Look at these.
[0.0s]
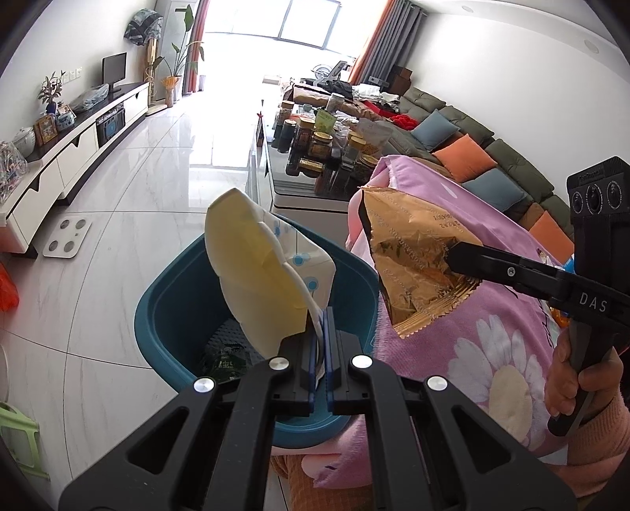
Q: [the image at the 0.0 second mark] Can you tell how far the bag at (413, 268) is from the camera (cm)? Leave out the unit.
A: 12.9
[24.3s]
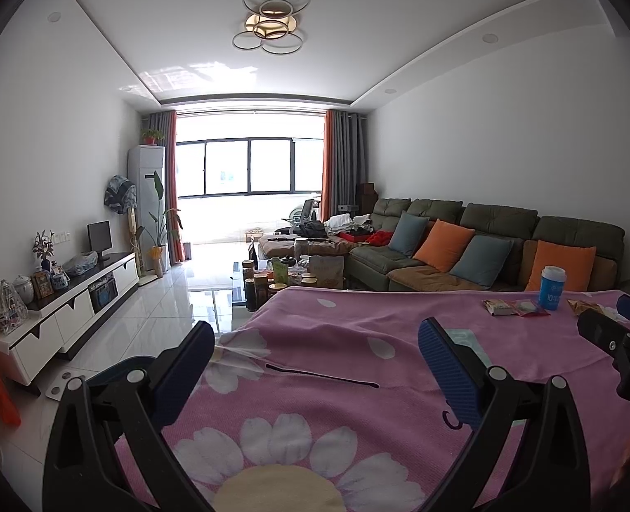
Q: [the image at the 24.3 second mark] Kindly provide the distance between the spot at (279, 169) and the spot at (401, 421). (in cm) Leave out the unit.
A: 469.7
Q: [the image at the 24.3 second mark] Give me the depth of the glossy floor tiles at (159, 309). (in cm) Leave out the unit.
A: 193.2
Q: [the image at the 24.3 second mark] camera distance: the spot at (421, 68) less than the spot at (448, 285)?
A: No.
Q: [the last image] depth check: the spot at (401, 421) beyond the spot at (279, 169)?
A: No.
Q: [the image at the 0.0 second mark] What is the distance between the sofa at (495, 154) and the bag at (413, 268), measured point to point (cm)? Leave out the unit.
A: 211.8
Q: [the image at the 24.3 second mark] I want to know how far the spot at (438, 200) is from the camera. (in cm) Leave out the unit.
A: 216.8
